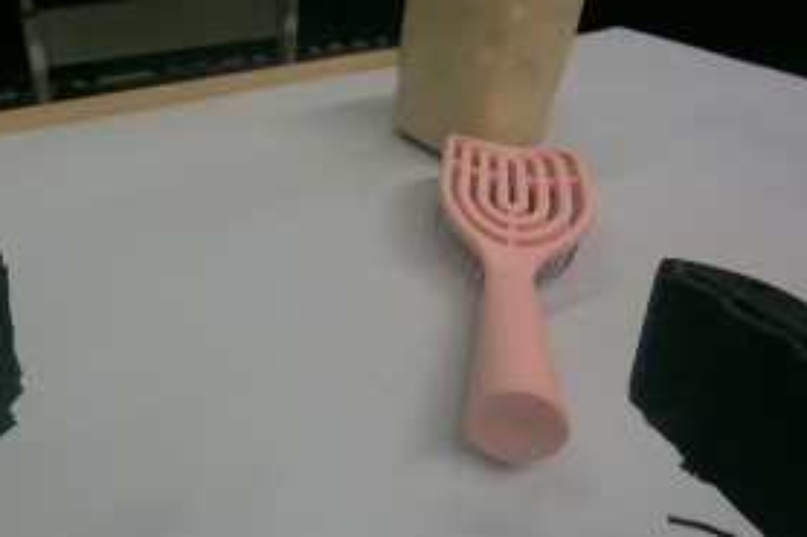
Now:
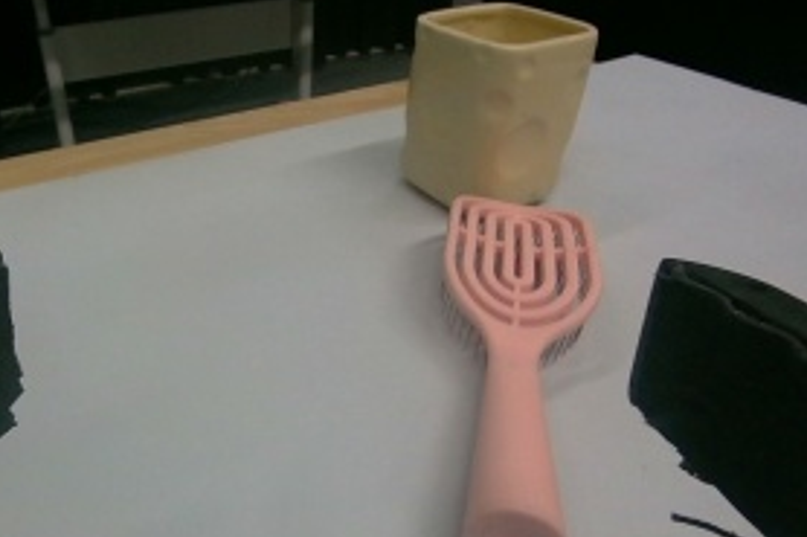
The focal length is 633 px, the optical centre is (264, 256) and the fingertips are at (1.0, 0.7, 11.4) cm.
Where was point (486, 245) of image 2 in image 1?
[480, 176]
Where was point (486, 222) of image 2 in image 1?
[480, 157]
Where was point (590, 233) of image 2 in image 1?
[582, 167]
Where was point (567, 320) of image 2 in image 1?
[561, 240]
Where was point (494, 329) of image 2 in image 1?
[491, 248]
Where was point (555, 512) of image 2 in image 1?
[556, 396]
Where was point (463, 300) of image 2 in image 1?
[459, 224]
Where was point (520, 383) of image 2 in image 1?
[517, 293]
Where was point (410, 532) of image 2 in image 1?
[414, 434]
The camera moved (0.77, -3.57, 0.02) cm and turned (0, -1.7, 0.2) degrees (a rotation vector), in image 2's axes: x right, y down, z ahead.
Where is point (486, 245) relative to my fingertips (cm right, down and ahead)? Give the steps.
Same point in image 1: (480, 176)
Lens distortion: small
Without the rotation = (480, 176) rotated by (0, 1.7, -0.2) degrees = (501, 174)
Disparity in y = 174 - 245 = -71 px
Pixels from centre = 174 - 256 = -82 px
Depth = (focal length * move down - pixels from centre * move ahead) / disparity = (633 * (-3.57) - (-82) * 0.02) / (-71) = (-2259.81 - (-1.64)) / (-71) = -2258.17 / (-71) = 31.8 cm
Right of the camera = (x - centre x) * depth / focal length = (486 - 264) * 31.8 / 633 = 11.2 cm
Down from the camera = (y - centre y) * depth / focal length = (245 - 256) * 31.8 / 633 = -0.6 cm
Offset = (right, down, depth) - fingertips = (11.2, -0.6, 31.8) - (1.0, 0.7, 11.4) = (10.2, -1.3, 20.4) cm
Between the fingers? no
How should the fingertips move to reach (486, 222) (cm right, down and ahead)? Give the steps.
Same point in image 1: (480, 157)
Lens distortion: small
Without the rotation = (480, 157) rotated by (0, 1.7, -0.2) degrees = (501, 155)
Disparity in y = 155 - 222 = -67 px
Pixels from centre = 155 - 256 = -101 px
Depth = (focal length * move down - pixels from centre * move ahead) / disparity = (633 * (-3.57) - (-101) * 0.02) / (-67) = (-2259.81 - (-2.02)) / (-67) = -2257.79 / (-67) = 33.7 cm
Right of the camera = (x - centre x) * depth / focal length = (486 - 264) * 33.7 / 633 = 11.8 cm
Down from the camera = (y - centre y) * depth / focal length = (222 - 256) * 33.7 / 633 = -1.8 cm
Offset = (right, down, depth) - fingertips = (11.8, -1.8, 33.7) - (1.0, 0.7, 11.4) = (10.8, -2.5, 22.3) cm
Between the fingers? no
